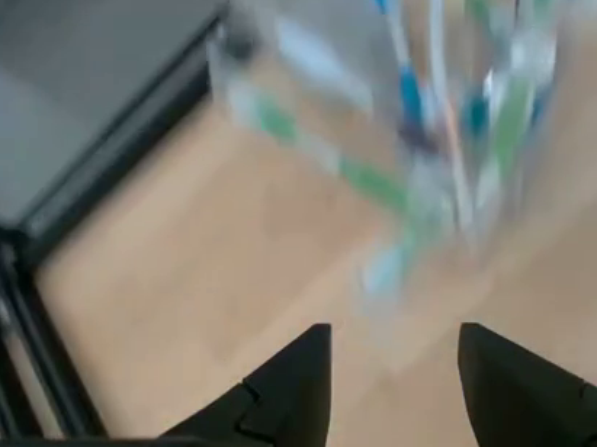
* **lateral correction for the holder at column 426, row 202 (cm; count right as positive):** +4.5
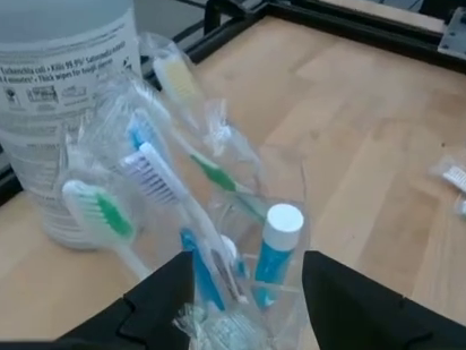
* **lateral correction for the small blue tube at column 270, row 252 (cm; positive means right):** +2.6
